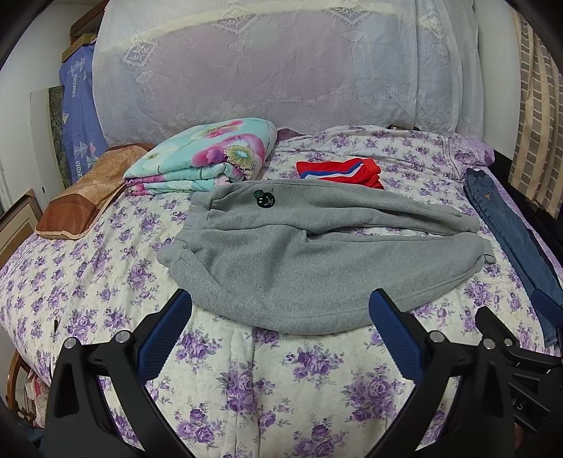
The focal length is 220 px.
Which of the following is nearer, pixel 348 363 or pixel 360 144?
pixel 348 363

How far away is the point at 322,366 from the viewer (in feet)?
0.699

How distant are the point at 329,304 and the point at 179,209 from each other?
1.350 ft

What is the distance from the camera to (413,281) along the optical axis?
0.263 m

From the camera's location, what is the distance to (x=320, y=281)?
315 millimetres

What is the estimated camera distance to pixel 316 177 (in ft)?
1.826

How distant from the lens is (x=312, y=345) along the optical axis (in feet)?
0.777

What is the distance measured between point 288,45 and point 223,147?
52.2 centimetres

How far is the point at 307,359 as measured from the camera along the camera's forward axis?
22.2 cm

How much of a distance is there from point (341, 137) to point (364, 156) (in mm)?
124

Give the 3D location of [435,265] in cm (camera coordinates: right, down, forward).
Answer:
(24.4, 5.3, 27.2)

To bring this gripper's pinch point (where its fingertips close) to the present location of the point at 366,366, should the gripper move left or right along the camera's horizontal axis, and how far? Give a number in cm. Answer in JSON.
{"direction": "right", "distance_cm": 10.2}

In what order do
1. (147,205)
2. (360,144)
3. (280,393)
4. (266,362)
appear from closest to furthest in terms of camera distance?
(280,393) → (266,362) → (147,205) → (360,144)

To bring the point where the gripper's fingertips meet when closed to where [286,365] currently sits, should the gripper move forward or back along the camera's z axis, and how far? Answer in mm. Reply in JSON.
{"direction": "forward", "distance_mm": 86}

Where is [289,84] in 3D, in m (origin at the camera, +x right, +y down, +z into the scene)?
(0.039, -0.572, 0.704)

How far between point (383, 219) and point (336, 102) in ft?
1.863

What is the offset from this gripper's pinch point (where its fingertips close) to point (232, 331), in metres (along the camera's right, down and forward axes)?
(-0.057, 0.086, 0.109)

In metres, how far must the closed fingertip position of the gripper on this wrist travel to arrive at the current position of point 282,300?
0.164

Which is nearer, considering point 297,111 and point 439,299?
point 439,299

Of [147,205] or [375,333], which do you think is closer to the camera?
[375,333]

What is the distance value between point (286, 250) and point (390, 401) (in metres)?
0.275

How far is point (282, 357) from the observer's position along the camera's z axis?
8.89 inches

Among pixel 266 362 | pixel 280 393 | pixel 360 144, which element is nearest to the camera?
pixel 280 393

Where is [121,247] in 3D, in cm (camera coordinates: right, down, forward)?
(-34.2, 3.3, 37.8)

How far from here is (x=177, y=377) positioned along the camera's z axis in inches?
7.40

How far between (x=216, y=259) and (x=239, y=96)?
72.5cm

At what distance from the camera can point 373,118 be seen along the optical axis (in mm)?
707
